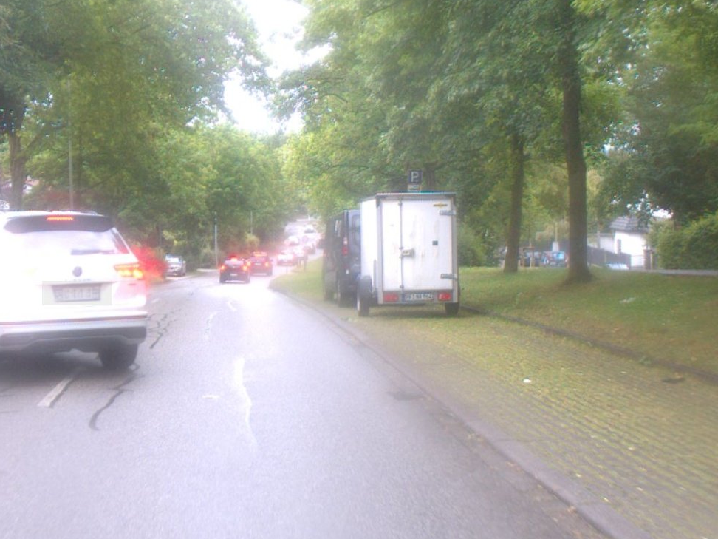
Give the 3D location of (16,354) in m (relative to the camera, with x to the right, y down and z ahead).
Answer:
(-3.35, 0.80, 11.52)

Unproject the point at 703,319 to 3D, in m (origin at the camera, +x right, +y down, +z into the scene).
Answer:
(4.04, 0.56, 14.42)

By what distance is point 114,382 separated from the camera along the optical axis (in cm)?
1149

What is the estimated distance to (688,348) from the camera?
1285cm

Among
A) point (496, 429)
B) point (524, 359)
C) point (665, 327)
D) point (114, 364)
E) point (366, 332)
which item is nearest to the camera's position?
point (496, 429)

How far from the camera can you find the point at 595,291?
802 inches

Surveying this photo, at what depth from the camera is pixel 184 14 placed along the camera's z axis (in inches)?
1150

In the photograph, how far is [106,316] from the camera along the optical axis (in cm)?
1135

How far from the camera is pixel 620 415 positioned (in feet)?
31.6

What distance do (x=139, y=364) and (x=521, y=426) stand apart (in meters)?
4.22

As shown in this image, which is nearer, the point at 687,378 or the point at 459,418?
the point at 459,418

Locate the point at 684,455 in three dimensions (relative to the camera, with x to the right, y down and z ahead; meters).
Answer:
(2.10, 1.14, 7.94)

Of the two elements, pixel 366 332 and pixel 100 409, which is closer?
pixel 100 409

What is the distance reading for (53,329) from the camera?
436 inches

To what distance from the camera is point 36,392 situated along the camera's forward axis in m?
11.0

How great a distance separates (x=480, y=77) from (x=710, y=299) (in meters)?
5.01

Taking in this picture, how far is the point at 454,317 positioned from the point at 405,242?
4.97 feet

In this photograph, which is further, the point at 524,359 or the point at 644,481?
the point at 524,359

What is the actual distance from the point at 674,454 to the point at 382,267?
1264 cm

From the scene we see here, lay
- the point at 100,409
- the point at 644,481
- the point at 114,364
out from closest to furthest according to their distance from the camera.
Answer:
the point at 644,481 → the point at 100,409 → the point at 114,364

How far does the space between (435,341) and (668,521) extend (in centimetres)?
940

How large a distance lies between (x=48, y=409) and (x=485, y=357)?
5633 mm

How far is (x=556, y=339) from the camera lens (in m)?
15.7
